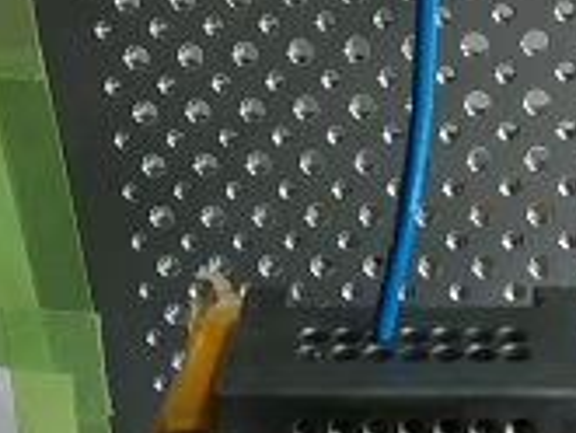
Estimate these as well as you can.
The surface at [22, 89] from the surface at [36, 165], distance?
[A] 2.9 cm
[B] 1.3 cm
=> A
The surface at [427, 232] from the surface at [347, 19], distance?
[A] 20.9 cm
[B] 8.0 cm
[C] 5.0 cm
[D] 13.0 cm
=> B
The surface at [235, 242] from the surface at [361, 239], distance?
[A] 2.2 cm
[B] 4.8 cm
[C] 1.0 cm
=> B
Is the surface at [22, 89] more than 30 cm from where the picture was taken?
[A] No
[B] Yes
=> B
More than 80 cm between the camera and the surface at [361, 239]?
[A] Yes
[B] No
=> B
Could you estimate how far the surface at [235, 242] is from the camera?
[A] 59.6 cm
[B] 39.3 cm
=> B
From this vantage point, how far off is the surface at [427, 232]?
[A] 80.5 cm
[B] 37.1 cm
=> B
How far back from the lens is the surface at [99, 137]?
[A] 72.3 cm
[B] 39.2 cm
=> B
